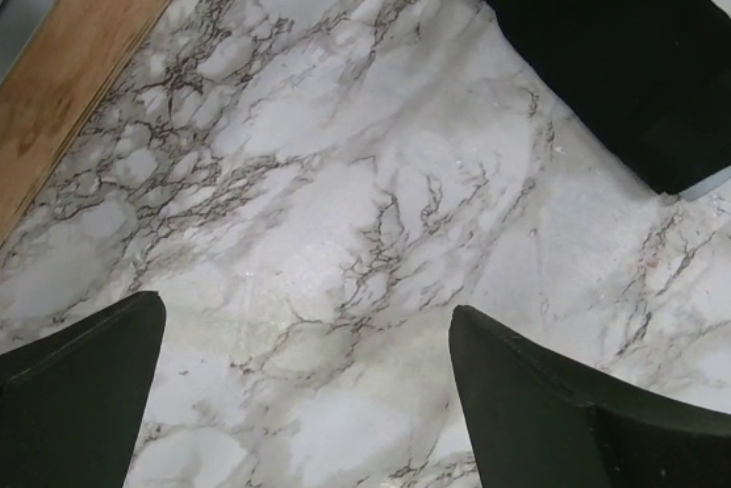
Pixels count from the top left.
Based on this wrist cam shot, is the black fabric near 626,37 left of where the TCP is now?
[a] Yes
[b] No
[b] No

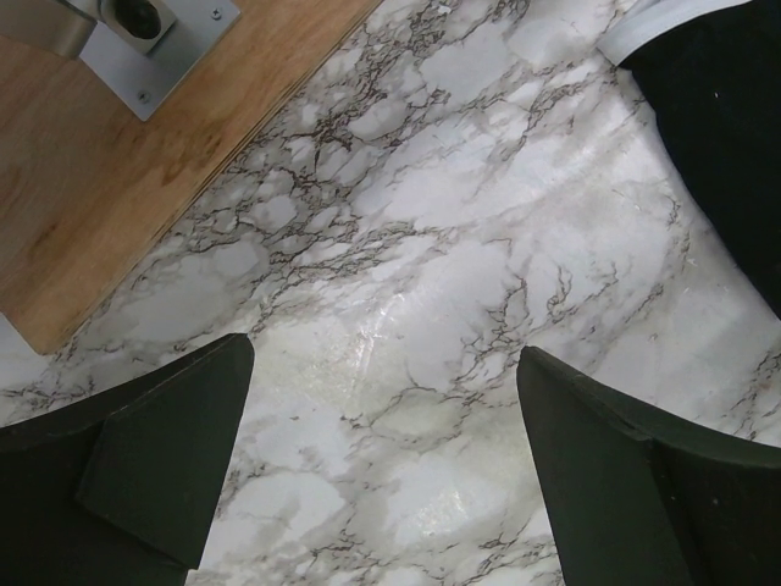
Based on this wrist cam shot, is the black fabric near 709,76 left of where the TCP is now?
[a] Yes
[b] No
[b] No

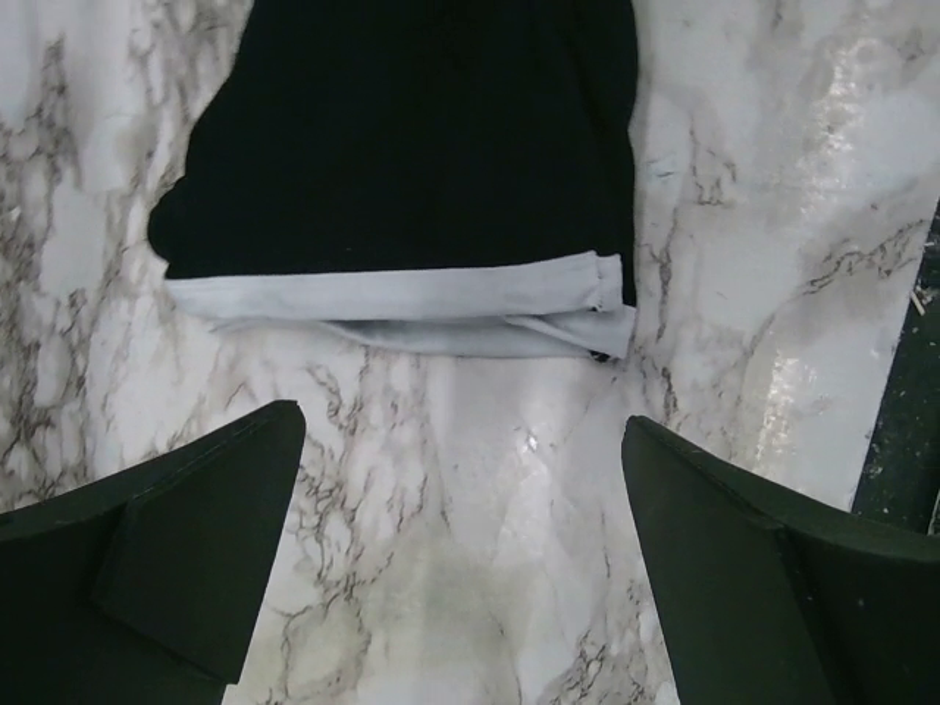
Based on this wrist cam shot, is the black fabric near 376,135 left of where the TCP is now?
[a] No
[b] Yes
[b] Yes

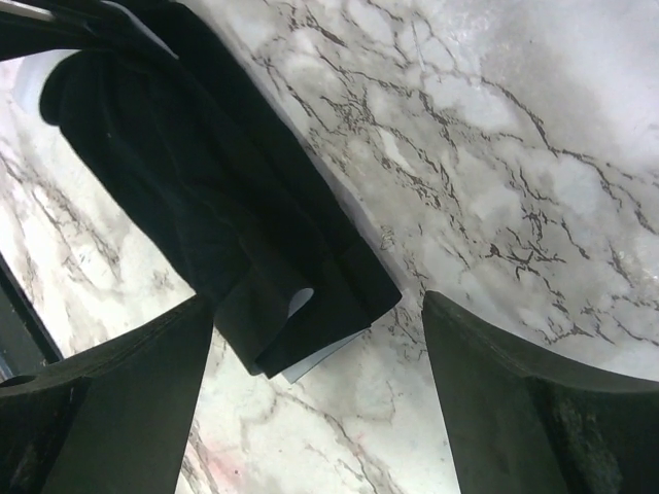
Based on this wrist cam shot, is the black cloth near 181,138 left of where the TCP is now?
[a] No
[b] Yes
[b] Yes

